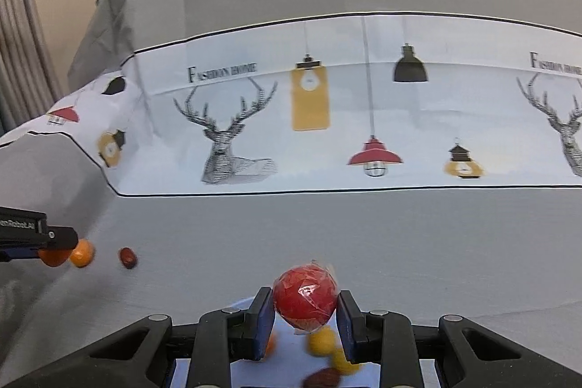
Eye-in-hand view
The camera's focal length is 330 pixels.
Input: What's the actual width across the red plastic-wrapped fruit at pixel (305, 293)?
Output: About 1.1in, judging by the image.
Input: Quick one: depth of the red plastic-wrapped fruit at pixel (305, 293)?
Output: Roughly 5.2in from the viewpoint.
